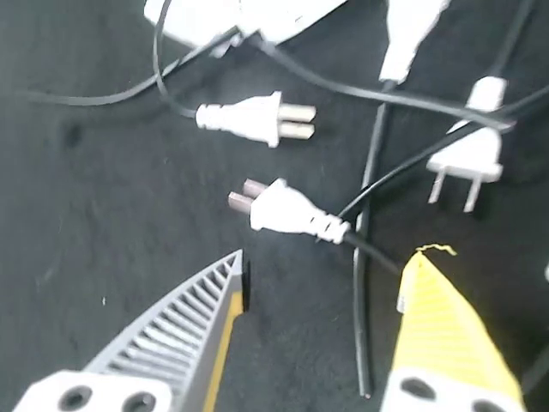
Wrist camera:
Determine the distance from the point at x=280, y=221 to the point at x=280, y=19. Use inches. 3.7
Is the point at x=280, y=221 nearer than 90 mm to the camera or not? No.
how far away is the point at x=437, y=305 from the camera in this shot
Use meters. 0.095
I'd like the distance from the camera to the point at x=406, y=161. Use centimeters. 15.6
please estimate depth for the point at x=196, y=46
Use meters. 0.206
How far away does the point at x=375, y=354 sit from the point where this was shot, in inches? 6.2
